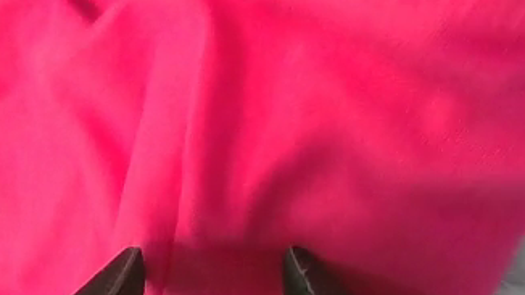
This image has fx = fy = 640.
Should the end effector go left or right so it's aligned with the red cloth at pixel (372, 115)?
=> Right
depth from camera for the red cloth
Measure in inches. A rough figure will do.
=> 5in
